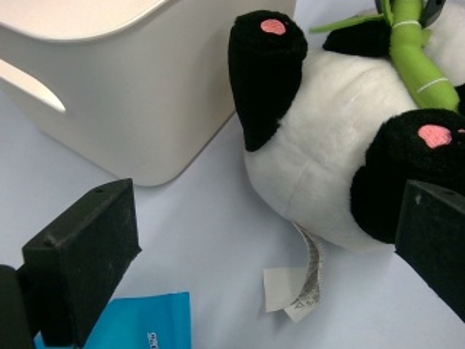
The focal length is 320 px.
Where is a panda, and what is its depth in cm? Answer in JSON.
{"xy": [343, 139], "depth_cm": 16.9}
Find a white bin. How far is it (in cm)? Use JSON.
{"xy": [107, 67], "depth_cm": 14.3}
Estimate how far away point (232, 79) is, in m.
0.191
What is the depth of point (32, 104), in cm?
22.4
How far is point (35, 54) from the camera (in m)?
0.149
